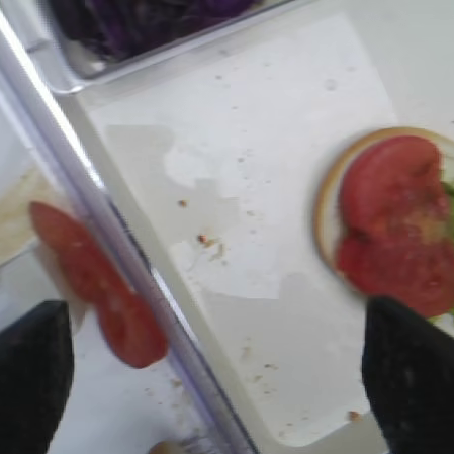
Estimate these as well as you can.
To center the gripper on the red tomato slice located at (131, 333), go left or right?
left

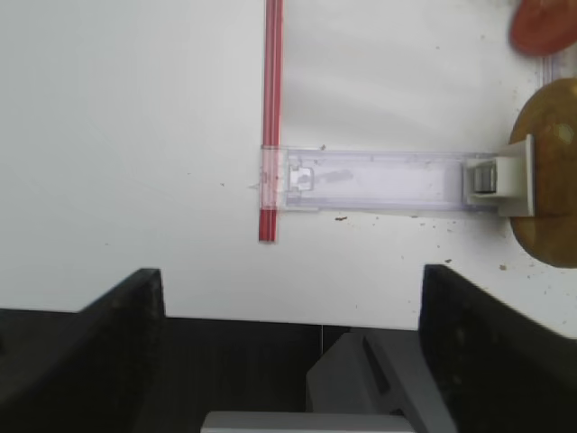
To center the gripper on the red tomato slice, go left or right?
right

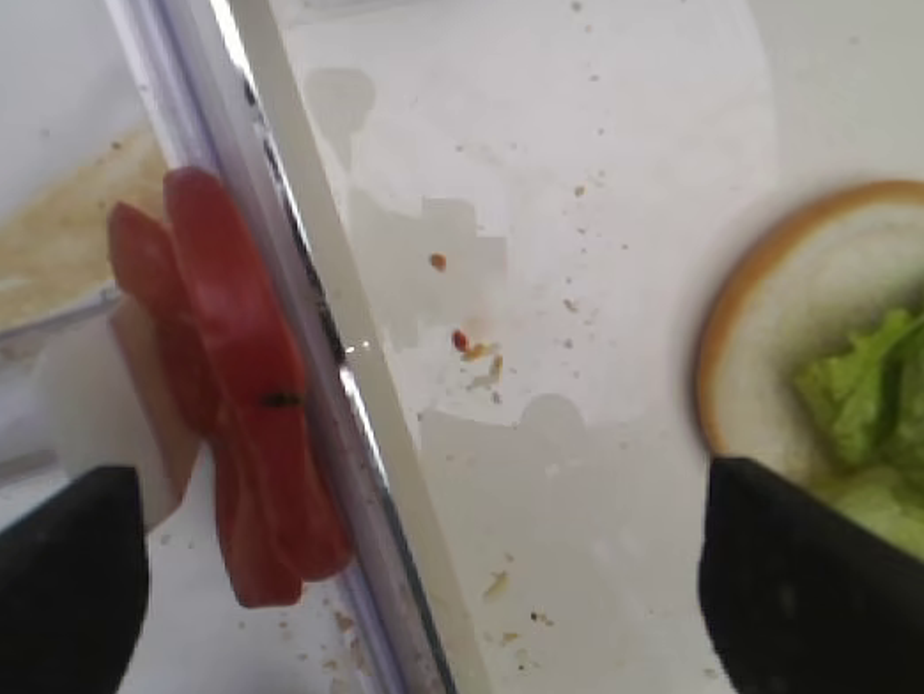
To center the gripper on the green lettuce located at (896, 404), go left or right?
right

